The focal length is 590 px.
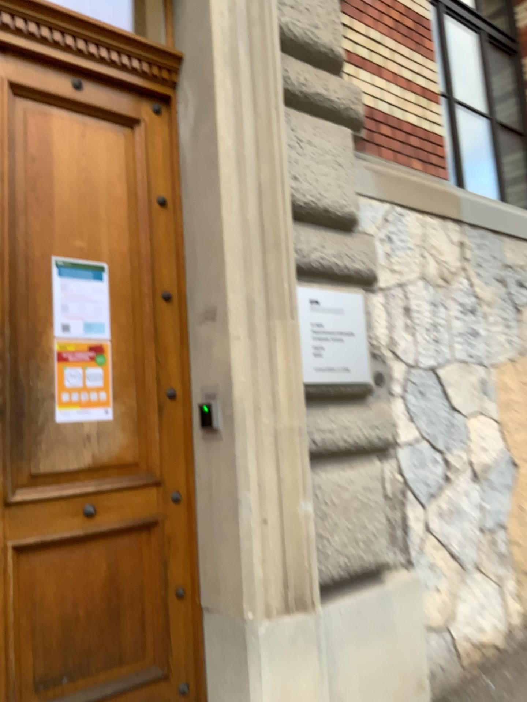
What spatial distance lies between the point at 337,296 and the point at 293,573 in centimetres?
113

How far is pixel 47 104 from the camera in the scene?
2.23 metres

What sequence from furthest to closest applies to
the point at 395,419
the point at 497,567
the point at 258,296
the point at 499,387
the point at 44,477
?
the point at 499,387, the point at 497,567, the point at 395,419, the point at 258,296, the point at 44,477

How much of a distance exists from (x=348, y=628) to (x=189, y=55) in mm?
2418

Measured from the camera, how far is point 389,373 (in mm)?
2789

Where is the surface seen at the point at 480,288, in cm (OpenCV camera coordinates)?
(127, -32, 344)

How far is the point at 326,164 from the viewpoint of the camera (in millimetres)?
2648

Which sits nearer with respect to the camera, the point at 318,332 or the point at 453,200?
the point at 318,332

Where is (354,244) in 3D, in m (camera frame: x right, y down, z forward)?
(0.42, -0.45, 2.70)

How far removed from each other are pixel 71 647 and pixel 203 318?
4.11 feet

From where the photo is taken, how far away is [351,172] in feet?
9.20

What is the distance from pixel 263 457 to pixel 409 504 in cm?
98

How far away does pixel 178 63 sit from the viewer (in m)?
2.51

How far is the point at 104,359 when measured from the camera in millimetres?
2227

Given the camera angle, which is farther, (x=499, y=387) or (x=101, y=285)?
(x=499, y=387)

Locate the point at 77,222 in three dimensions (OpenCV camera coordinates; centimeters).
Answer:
(-70, -46, 224)

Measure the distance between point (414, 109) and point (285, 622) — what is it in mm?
2871

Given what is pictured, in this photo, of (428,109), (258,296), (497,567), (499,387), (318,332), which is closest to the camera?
(258,296)

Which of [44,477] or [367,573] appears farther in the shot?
[367,573]

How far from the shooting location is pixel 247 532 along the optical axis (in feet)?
6.87

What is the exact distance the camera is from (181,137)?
8.14 feet

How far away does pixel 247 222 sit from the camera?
2.26 metres

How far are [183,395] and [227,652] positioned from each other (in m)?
0.95
